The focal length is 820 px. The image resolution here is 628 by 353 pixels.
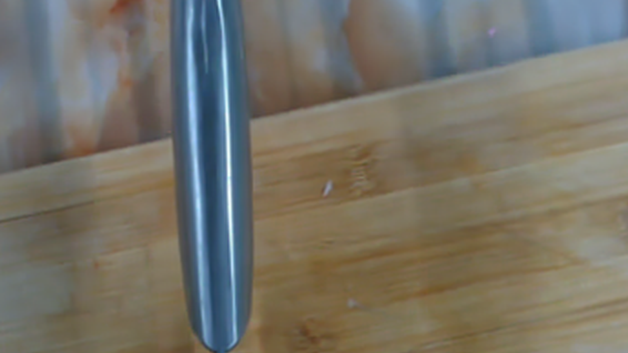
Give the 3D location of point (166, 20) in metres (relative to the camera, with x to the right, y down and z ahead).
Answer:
(-0.060, -0.063, 0.330)

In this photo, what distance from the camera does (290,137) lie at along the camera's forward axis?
314 mm

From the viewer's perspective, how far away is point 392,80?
334 millimetres

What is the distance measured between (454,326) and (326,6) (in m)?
0.135

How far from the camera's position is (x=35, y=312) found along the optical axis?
30.3 centimetres

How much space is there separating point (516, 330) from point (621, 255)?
4.8 centimetres

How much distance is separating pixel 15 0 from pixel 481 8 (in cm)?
18.8

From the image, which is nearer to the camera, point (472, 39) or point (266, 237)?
point (266, 237)

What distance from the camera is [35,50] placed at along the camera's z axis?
326 millimetres

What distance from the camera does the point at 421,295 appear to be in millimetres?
314

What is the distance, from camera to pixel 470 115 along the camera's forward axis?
319mm

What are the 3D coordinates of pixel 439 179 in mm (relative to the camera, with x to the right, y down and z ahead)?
(47, 1, 317)

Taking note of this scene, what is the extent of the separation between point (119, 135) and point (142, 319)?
7.5cm

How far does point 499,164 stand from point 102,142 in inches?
6.10

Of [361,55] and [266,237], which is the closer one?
[266,237]

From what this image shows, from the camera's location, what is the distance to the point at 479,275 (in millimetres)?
316

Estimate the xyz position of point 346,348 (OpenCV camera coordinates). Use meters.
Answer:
(0.012, 0.065, 0.311)

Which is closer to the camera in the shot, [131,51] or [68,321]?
[68,321]

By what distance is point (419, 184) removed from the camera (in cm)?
31.6

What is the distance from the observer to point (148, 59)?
12.93 inches

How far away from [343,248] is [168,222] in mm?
67
